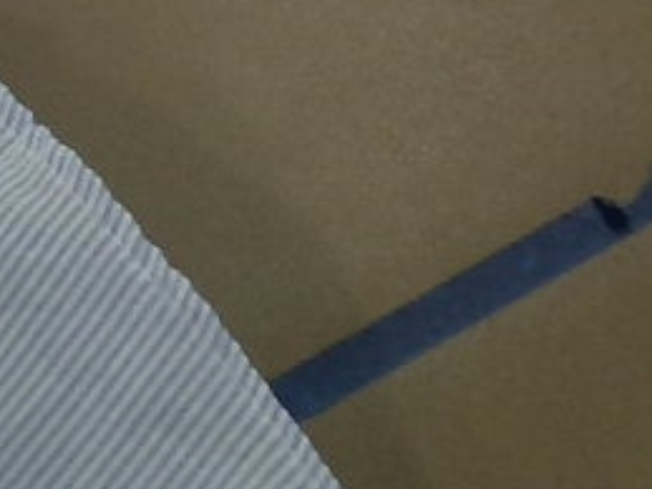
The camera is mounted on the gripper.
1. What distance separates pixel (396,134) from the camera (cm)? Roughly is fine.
roughly 23 cm
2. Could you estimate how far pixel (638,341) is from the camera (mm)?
roughly 206 mm
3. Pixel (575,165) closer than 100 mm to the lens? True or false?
false
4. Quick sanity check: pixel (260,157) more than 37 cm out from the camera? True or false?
false
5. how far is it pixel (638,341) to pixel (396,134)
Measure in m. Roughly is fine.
roughly 0.06 m
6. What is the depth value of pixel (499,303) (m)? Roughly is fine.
roughly 0.21 m
